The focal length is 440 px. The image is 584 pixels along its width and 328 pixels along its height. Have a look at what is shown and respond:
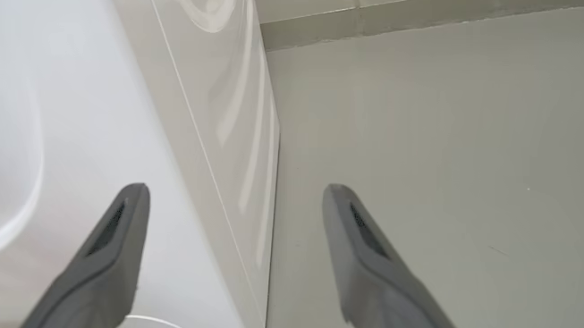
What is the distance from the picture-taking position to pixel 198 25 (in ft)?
1.109

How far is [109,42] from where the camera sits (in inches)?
8.53

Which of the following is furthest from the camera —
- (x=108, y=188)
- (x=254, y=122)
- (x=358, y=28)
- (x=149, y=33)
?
(x=358, y=28)

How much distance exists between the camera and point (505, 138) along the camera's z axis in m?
0.687

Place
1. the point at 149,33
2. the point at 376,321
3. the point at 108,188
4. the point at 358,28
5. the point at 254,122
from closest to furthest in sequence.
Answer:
the point at 376,321, the point at 149,33, the point at 108,188, the point at 254,122, the point at 358,28

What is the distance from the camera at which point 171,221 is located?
315 millimetres

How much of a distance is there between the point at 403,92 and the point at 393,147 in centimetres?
14.2

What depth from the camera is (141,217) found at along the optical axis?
9.3cm

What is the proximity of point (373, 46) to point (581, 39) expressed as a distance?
0.352 m

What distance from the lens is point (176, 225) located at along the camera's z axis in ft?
1.041

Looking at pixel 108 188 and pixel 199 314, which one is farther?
pixel 199 314

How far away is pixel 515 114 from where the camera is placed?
2.359 ft

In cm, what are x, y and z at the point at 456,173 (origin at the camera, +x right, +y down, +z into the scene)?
(22.4, 1.2, 65.2)

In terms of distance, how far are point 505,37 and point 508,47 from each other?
40mm

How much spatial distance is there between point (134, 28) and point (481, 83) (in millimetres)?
693

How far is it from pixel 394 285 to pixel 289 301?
49.1 cm

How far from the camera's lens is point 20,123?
27.4 cm

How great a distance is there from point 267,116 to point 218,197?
0.991 ft

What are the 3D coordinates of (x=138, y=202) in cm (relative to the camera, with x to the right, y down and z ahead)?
(-3.3, 0.9, 9.3)

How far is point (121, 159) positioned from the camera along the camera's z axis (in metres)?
0.274

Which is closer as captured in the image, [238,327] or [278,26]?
[238,327]

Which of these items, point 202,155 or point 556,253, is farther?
point 556,253

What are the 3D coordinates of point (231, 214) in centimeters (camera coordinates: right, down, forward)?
(-5.5, 4.6, 39.7)
